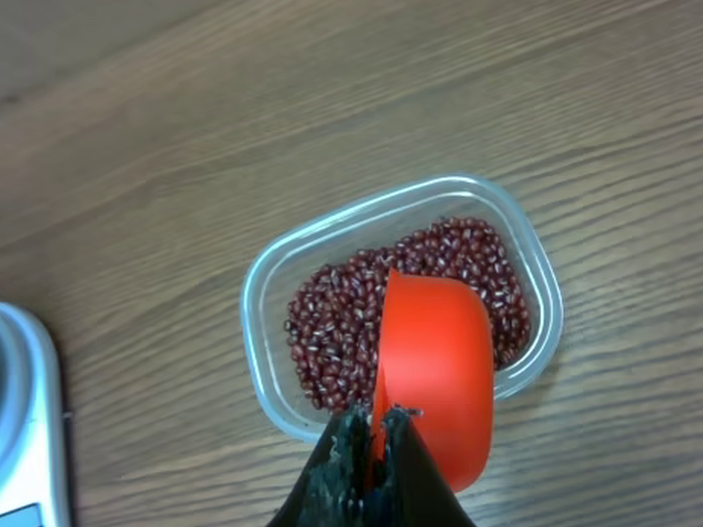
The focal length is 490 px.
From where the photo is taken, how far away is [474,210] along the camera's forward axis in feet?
0.880

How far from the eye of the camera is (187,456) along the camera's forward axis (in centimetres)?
33.8

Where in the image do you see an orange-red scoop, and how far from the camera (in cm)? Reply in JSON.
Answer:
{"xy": [433, 372], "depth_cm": 10.8}

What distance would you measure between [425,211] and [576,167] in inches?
4.58

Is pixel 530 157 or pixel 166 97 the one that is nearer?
pixel 530 157

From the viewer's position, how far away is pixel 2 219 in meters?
0.452

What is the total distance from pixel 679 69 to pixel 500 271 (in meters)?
0.194

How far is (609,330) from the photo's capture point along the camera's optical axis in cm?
28.0

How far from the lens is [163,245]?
1.286 ft

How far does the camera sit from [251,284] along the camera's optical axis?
0.897 feet

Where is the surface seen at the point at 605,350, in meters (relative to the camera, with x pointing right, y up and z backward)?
(0.148, -0.050, -0.277)

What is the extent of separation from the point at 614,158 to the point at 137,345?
14.06 inches

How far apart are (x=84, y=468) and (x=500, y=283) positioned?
0.314m

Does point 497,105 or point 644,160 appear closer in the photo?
point 644,160

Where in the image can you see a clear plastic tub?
(263,371)

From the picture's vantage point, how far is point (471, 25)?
0.365 m

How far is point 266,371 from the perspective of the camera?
0.262 meters

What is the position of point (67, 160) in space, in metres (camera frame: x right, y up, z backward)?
(-0.250, 0.091, -0.449)

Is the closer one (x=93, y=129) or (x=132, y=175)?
(x=132, y=175)
